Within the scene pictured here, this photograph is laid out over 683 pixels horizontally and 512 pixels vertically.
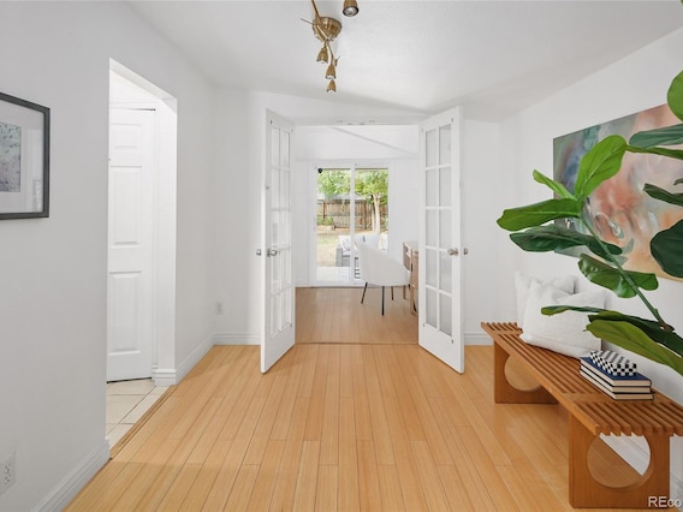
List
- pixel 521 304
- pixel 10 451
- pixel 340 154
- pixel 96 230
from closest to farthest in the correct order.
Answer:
pixel 10 451, pixel 96 230, pixel 521 304, pixel 340 154

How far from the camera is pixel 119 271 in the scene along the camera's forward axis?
305 cm

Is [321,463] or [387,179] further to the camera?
[387,179]

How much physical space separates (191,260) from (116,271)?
563 mm

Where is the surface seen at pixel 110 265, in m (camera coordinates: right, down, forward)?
(-1.72, 0.07, 3.01)

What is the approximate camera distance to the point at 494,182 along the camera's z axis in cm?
385

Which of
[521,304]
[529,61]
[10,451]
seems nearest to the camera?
[10,451]

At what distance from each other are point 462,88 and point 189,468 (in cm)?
305

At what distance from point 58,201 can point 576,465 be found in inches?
98.2

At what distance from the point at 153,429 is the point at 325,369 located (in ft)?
4.43

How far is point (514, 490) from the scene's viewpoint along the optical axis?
1.84 meters

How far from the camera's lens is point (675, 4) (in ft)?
5.49

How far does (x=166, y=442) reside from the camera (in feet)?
7.32

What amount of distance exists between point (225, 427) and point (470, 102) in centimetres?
305

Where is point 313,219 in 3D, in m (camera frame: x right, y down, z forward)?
(-0.49, -0.64, 7.07)

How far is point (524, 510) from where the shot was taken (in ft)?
5.63

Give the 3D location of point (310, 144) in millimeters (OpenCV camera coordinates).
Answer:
(-519, -1879, 6859)

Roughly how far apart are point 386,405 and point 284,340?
129cm

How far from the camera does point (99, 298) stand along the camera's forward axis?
2029 millimetres

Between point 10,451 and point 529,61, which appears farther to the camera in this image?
point 529,61

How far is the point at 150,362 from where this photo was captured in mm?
3148

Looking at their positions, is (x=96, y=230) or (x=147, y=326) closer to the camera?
(x=96, y=230)

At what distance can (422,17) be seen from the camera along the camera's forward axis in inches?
84.0
